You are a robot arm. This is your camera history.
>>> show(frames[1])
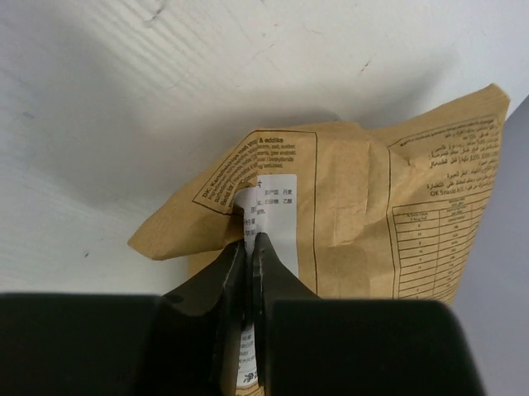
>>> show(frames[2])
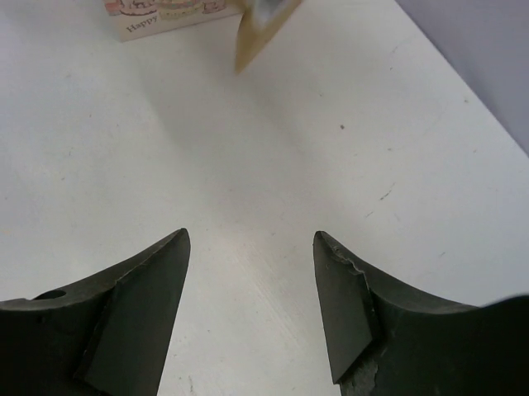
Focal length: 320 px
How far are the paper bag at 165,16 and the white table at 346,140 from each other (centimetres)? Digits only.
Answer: 30.2
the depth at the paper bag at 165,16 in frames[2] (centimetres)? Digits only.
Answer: 44.2
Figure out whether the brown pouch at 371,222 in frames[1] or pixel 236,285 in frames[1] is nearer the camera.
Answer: pixel 236,285 in frames[1]
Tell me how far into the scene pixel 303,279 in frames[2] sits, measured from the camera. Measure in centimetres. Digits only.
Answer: 39.3
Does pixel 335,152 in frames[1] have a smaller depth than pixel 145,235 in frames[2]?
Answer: Yes
